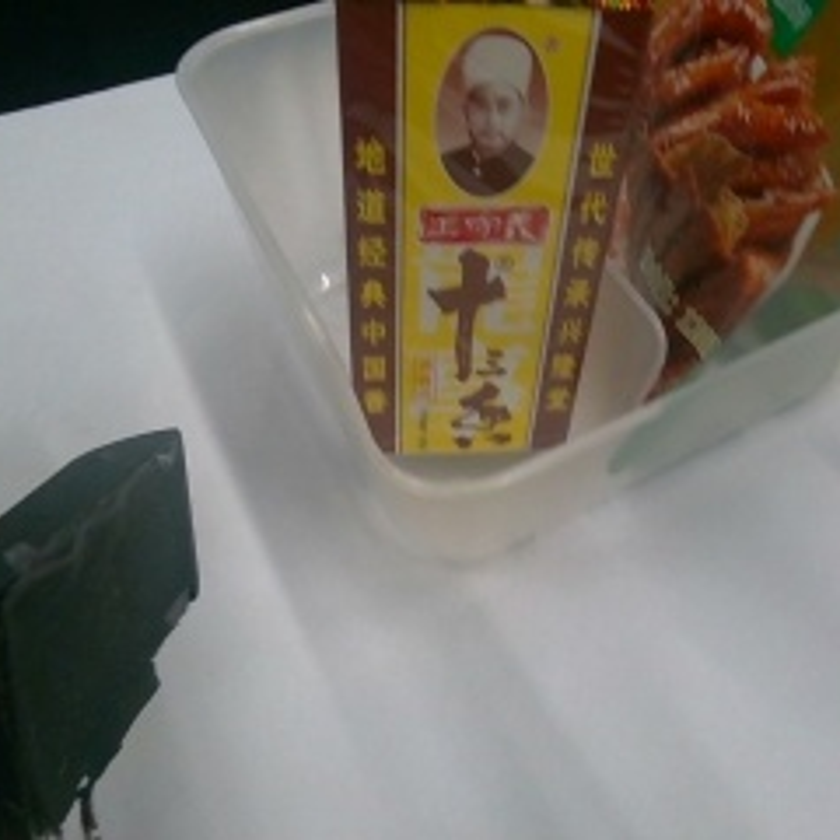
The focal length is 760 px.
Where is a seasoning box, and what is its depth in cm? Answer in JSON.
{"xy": [488, 85], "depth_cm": 14.5}
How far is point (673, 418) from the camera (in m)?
0.187
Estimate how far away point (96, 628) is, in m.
0.070
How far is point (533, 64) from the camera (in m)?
0.143
